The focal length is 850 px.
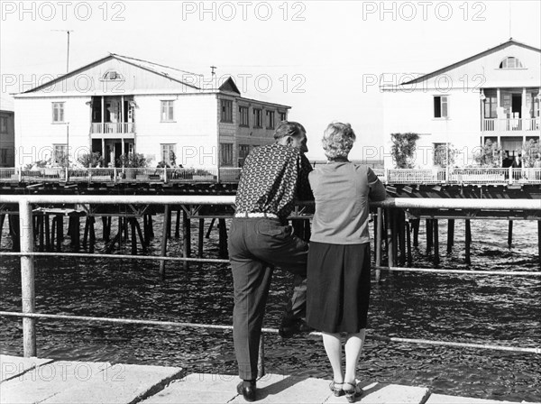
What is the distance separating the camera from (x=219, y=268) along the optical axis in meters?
32.2

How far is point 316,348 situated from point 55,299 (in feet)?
33.0

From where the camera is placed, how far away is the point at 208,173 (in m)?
50.6

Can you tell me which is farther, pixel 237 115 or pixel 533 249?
pixel 237 115

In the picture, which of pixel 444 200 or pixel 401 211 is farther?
pixel 401 211

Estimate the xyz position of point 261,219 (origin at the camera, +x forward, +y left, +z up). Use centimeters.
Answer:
(475, 5, -10)

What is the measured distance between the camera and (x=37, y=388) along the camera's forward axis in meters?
4.74

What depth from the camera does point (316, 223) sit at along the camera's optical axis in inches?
187

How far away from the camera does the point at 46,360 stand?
5383 mm

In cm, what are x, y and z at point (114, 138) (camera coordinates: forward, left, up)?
(5553, 1016, 413)

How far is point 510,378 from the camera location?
14.8 meters

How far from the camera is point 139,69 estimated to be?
5578cm

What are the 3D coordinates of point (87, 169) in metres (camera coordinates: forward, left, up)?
(49.75, 10.68, 1.86)

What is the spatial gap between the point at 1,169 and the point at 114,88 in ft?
30.1

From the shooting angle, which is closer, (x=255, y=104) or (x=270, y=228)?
(x=270, y=228)

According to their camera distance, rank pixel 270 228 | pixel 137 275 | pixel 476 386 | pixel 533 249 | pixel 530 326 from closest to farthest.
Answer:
pixel 270 228
pixel 476 386
pixel 530 326
pixel 137 275
pixel 533 249

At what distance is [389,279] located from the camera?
28.4m

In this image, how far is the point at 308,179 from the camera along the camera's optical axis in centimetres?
486

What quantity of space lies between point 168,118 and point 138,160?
12.1 ft

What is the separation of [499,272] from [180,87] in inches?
2020

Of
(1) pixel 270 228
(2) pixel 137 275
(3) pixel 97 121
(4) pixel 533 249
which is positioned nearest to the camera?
(1) pixel 270 228

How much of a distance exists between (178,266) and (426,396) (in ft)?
94.0

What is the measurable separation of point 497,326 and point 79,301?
11.4 m
